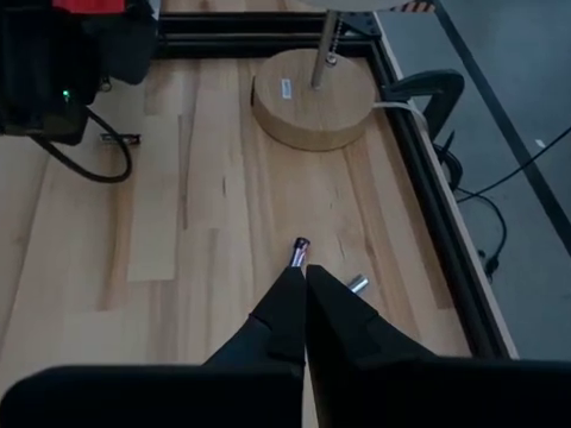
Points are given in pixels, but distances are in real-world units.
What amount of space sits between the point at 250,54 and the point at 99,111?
20.6 cm

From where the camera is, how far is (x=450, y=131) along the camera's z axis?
1.676 m

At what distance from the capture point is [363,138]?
0.459 m

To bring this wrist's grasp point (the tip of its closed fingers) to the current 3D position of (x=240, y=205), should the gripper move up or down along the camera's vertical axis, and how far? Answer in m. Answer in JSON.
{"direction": "up", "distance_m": 0.028}

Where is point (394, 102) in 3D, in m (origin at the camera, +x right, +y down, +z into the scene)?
(0.126, -0.130, 0.466)

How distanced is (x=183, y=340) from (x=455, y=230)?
10.65 inches

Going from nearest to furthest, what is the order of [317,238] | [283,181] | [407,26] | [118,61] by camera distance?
1. [118,61]
2. [317,238]
3. [283,181]
4. [407,26]

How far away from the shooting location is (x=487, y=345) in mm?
331

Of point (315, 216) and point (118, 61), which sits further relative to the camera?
point (315, 216)

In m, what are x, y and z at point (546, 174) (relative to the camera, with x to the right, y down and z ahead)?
(1.031, -0.158, 1.612)

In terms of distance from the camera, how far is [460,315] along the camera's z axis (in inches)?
13.94

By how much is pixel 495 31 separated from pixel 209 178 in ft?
7.540

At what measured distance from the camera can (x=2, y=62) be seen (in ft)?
0.734

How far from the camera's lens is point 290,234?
379mm

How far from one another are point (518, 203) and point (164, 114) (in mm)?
1473

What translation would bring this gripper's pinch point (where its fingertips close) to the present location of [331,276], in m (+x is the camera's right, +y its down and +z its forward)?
(0.009, -0.003, -0.012)

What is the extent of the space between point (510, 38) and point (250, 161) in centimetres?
225.3

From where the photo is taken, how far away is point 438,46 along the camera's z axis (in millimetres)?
2011

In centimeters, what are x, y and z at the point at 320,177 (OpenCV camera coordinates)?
(3.7, -3.9, 42.0)

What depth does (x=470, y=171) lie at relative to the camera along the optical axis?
61.88 inches

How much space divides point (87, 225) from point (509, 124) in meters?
1.853

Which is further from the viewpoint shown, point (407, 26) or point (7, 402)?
point (407, 26)

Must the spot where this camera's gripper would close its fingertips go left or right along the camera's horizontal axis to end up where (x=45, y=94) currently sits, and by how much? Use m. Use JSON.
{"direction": "left", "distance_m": 0.157}

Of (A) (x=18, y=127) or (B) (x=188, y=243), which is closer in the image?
(A) (x=18, y=127)

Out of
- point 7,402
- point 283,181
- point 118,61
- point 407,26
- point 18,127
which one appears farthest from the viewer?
point 407,26

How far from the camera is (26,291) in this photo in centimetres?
31.7

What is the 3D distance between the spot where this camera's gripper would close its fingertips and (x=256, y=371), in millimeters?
74
